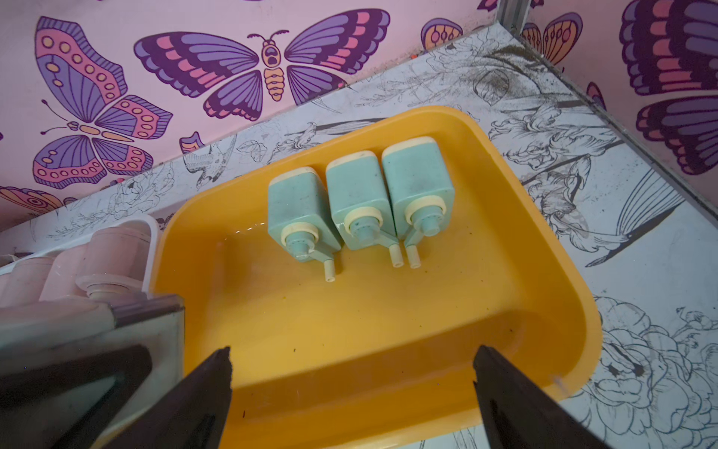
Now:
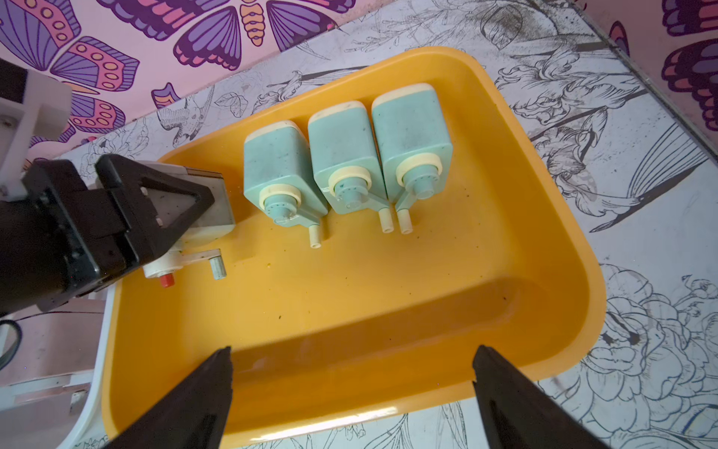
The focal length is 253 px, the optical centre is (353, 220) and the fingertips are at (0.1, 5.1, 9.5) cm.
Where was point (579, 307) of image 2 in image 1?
[578, 335]
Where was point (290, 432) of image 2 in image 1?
out of view
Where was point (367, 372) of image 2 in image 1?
[379, 404]
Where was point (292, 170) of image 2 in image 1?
[312, 210]
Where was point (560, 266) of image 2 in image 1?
[558, 298]
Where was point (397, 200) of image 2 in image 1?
[405, 237]
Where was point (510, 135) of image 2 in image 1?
[504, 180]
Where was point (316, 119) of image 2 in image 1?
[333, 166]
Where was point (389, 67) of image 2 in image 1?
[396, 123]
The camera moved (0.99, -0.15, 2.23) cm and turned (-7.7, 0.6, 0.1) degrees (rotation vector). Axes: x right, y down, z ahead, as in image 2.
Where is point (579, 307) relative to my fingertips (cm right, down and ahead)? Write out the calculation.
Same point in image 1: (578, 335)
Lens distortion: small
Corrected for the turn = (578, 335) rotated by (7.7, -0.6, -0.1) degrees = (563, 295)
Shift in x = 563 − 579 = -16 px
Pixels from centre = 563 − 353 = 210 px
Depth = (focal length × move right − pixels from centre × move ahead) ÷ shift = (253 × 0.99 − 210 × 2.23) ÷ (-16) = (250.47 − 468.3) ÷ (-16) = -217.83 ÷ (-16) = 13.6 cm
Right of the camera ≈ 12.2 cm
Down from the camera ≈ 4.4 cm
Offset = (right, down, depth) − fingertips = (12.2, 4.4, 13.6) − (0.1, 5.1, 9.5) = (12.1, -0.7, 4.1) cm
Between the fingers? no
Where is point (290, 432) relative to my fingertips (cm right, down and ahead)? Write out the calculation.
Same point in image 1: out of view, so can't triangulate
Depth ≈ 15.3 cm
Right of the camera ≈ -3.8 cm
Down from the camera ≈ 12.0 cm
Offset = (right, down, depth) − fingertips = (-3.8, 12.0, 15.3) − (0.1, 5.1, 9.5) = (-3.9, 6.9, 5.8) cm
Between the fingers? no
